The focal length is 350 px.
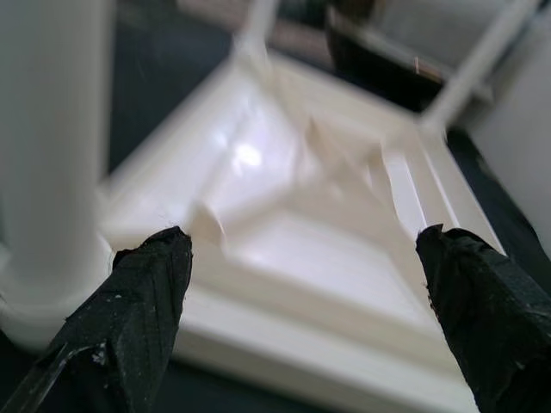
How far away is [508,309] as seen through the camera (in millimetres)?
66

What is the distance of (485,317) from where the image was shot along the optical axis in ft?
0.237

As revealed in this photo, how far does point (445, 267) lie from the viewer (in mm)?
87

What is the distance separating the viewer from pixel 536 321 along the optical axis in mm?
61

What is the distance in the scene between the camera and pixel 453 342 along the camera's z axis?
0.272ft

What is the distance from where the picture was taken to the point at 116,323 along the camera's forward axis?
62 mm

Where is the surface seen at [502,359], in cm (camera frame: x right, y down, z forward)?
(4.4, 3.1, 6.7)

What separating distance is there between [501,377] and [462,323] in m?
0.014

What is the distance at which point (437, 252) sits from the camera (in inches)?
3.63

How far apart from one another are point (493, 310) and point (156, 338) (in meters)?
0.072

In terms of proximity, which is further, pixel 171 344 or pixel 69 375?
pixel 171 344

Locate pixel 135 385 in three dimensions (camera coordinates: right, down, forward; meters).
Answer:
(-0.027, 0.035, 0.066)

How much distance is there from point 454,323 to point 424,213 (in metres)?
0.264

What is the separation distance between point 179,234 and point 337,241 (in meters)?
0.183

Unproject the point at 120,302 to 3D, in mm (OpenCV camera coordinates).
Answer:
(-30, 19, 66)

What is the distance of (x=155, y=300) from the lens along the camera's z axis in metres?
0.075

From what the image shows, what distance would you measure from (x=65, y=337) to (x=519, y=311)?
0.082m

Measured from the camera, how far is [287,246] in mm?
240
